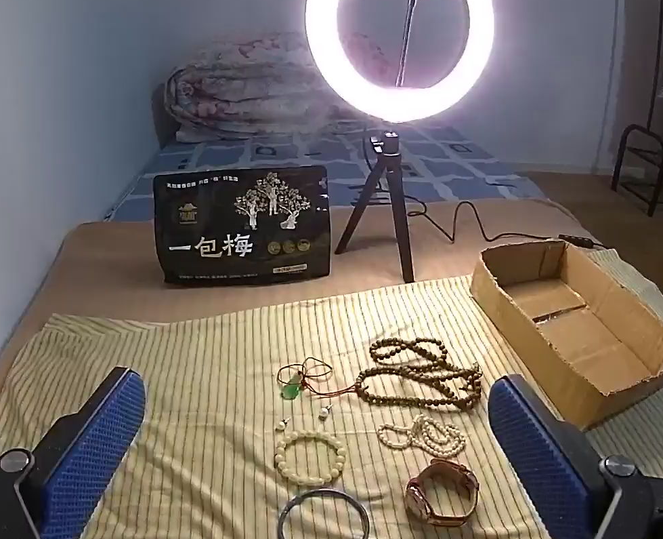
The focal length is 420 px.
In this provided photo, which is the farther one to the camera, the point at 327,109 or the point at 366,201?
the point at 327,109

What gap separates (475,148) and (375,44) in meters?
0.460

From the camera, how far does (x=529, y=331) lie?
399 millimetres

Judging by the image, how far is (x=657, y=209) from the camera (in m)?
1.637

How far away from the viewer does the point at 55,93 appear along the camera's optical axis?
56.5cm

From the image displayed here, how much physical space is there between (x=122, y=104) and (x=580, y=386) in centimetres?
106.9

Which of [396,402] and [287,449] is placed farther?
[396,402]

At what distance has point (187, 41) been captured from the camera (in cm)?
137.7

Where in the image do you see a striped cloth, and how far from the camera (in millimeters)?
(189, 371), 417 millimeters

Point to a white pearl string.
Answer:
(421, 435)

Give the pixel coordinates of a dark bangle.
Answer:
(323,528)

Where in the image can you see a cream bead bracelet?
[311,455]

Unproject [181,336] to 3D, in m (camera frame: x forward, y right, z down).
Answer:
(0.463, -0.175, 0.079)

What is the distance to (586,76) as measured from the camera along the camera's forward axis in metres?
1.714

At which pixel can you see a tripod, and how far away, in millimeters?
[397,207], 558 millimeters

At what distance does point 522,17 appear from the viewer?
1.543 metres

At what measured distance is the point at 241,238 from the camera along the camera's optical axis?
538 mm

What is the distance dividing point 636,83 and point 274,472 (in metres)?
2.581

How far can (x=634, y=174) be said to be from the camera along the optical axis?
1979 mm

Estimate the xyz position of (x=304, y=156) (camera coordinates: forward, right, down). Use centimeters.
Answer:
(108.5, -7.1, -30.1)

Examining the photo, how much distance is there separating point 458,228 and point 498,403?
640 millimetres

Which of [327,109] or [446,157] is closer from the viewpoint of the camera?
[446,157]

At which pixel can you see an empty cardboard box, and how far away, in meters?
(575,323), 0.473 meters
